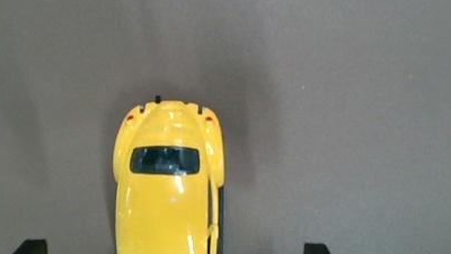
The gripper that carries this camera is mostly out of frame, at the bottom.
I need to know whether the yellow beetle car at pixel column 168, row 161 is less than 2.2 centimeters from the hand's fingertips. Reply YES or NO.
NO.

